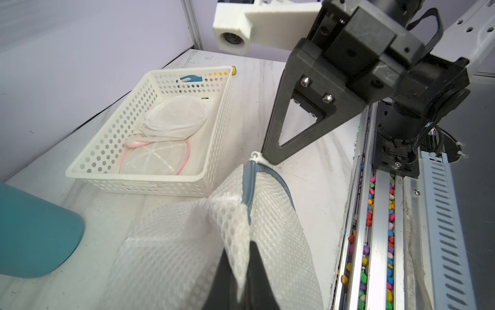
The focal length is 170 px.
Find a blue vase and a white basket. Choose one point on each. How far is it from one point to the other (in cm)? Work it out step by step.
Blue vase: pixel (42, 229), depth ≈ 25.6 cm
White basket: pixel (95, 166), depth ≈ 35.0 cm
Gap across the image ≈ 8.1 cm
Depth gap = 35.0 - 25.6 = 9.4 cm
Straight-line distance = √(gap across the image² + depth gap²) = √(8.1² + 9.4²) = 12.4 cm
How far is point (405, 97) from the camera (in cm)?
28.0
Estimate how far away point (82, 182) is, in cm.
39.0
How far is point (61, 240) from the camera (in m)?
0.279
